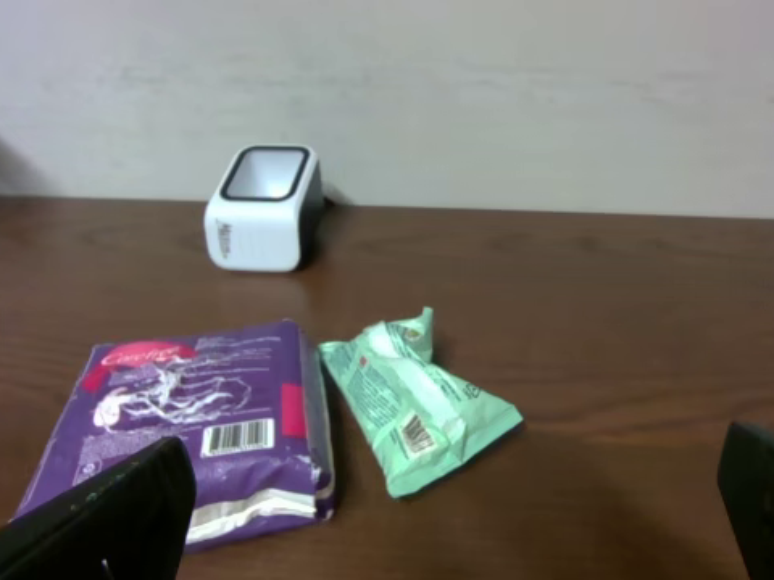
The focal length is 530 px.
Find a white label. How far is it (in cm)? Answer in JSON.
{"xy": [247, 435], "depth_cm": 24.4}
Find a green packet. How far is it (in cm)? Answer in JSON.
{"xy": [429, 418], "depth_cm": 28.6}
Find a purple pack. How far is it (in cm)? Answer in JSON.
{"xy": [221, 389], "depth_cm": 26.7}
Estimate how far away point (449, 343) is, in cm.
39.4
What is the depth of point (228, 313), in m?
0.431
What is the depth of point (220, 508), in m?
0.238
